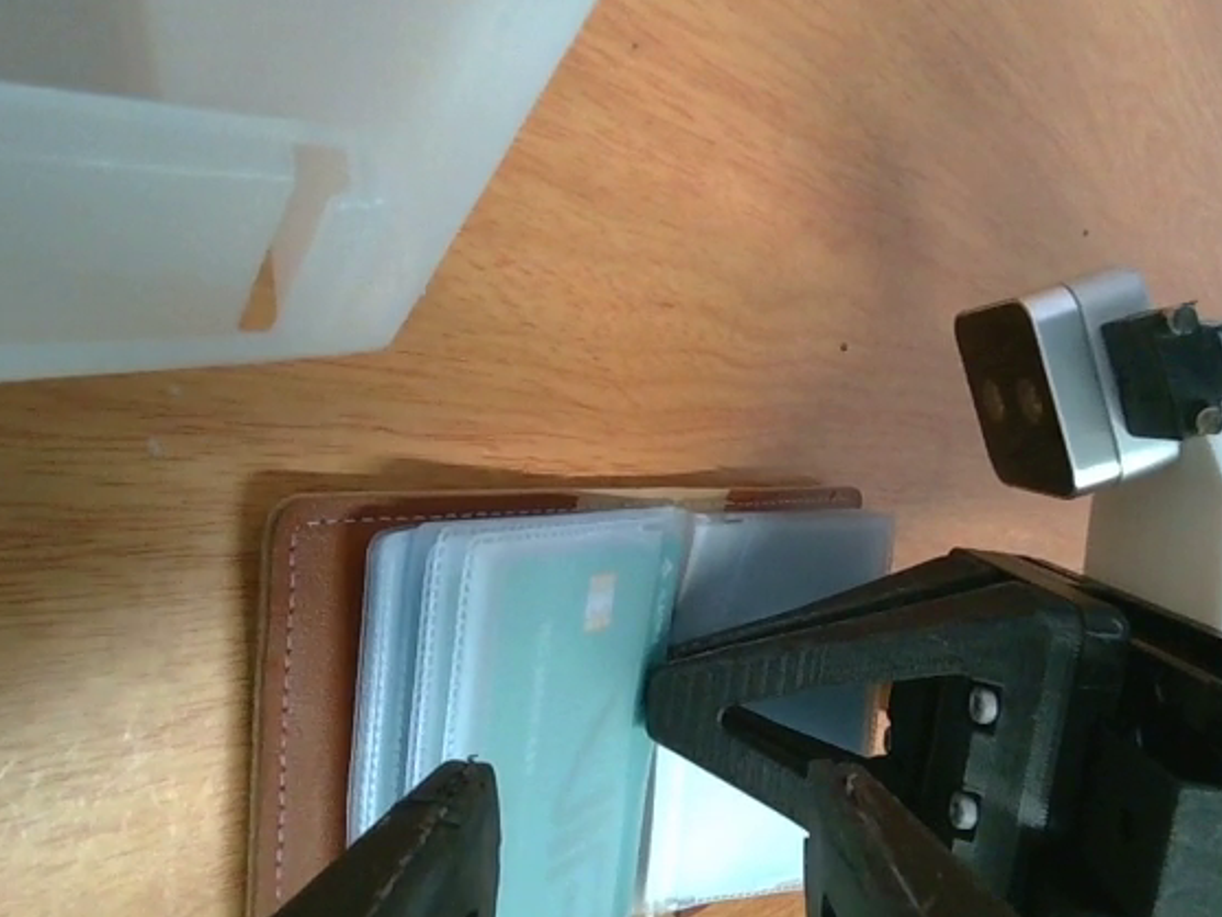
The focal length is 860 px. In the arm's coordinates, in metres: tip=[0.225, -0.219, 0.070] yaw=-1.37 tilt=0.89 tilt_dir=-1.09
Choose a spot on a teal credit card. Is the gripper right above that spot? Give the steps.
Teal credit card: at (562, 606)
Going straight down, the gripper lands at: (386, 675)
Error right in the image ≈ 0.033 m
Error up in the image ≈ 0.002 m
Image right, in the arm's axes = (cos(yaw), sin(yaw)) = (cos(-1.37), sin(-1.37)) = (0.199, -0.980)
Image up, in the arm's axes = (-sin(yaw), cos(yaw)) = (0.980, 0.199)
Move = error right · image right + error up · image up = 0.033 · (0.199, -0.980) + 0.002 · (0.980, 0.199) = (0.009, -0.032) m
Target = tip + move = (0.225, -0.219) + (0.009, -0.032) = (0.234, -0.251) m
Distance to move = √(0.009² + (-0.032)²) = 0.033 m
Lined up (within 0.02 m)? 0.033 ≥ 0.02, so no
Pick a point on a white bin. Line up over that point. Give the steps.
White bin: at (167, 145)
Going straight down, the gripper lands at: (386, 675)
Error right in the image ≈ -0.038 m
Error up in the image ≈ 0.066 m
Image right, in the arm's axes = (cos(yaw), sin(yaw)) = (cos(-1.37), sin(-1.37)) = (0.199, -0.980)
Image up, in the arm's axes = (-sin(yaw), cos(yaw)) = (0.980, 0.199)
Move = error right · image right + error up · image up = -0.038 · (0.199, -0.980) + 0.066 · (0.980, 0.199) = (0.057, 0.050) m
Target = tip + move = (0.225, -0.219) + (0.057, 0.050) = (0.282, -0.169) m
Distance to move = √(0.057² + 0.050²) = 0.076 m
Lined up already (within 0.02 m)? 0.076 ≥ 0.02, so no
